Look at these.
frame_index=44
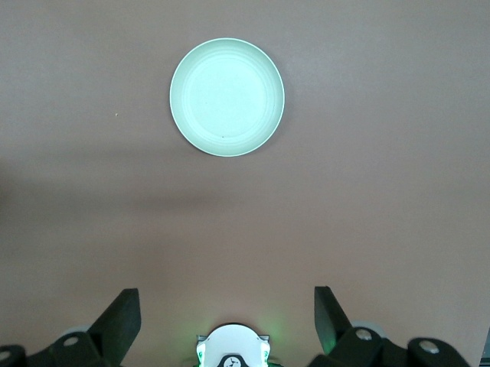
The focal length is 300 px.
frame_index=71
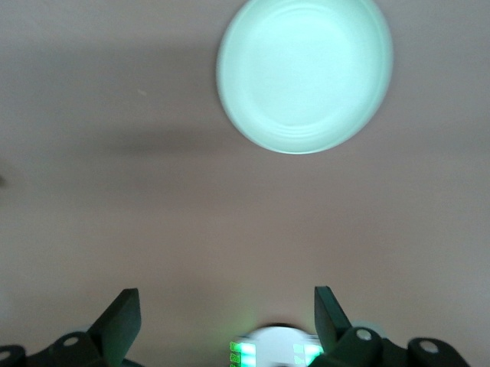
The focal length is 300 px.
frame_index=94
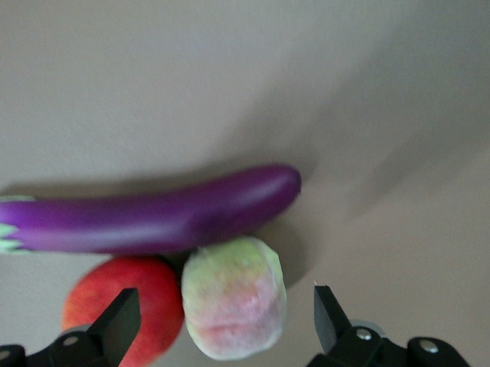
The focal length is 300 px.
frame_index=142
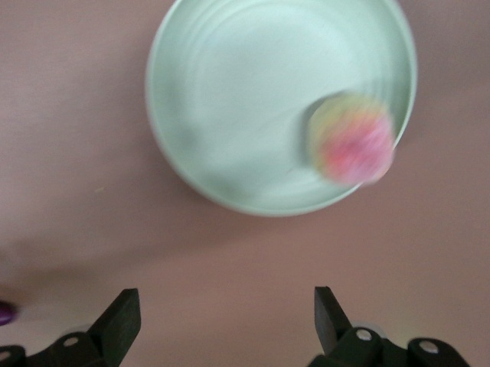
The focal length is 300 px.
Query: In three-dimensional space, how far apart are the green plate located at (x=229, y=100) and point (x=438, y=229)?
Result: Around 27.8 cm.
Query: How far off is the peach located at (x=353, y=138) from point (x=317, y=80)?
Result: Straight line: 7.4 cm.
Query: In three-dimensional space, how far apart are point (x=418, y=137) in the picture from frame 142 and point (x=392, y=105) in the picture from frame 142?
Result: approx 5.0 cm
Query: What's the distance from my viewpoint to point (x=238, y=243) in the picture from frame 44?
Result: About 68.8 cm from the camera.
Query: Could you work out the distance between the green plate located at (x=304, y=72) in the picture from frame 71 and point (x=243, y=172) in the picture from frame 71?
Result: That's roughly 17.8 cm.
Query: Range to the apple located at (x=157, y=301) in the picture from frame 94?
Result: 17.5 cm, roughly.
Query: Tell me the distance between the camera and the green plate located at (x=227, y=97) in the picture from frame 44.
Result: 60.0 cm, roughly.
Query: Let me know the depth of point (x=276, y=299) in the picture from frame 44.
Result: Maybe 73.1 cm.
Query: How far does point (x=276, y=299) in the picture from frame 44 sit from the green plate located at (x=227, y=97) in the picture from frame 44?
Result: Straight line: 49.4 cm.
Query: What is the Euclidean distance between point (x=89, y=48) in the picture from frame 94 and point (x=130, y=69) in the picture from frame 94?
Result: My estimate is 2.7 cm.
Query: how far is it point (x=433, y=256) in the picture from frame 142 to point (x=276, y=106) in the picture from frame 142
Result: Best guess: 27.0 cm.
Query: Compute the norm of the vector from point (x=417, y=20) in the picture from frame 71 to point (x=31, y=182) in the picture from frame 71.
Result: Around 64.6 cm.
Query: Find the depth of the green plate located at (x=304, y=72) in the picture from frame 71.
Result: Looks like 41.2 cm.
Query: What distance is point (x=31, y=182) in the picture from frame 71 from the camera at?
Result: It's roughly 51.1 cm from the lens.
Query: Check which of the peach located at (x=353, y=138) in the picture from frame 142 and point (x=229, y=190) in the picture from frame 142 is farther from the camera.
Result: point (x=229, y=190) in the picture from frame 142
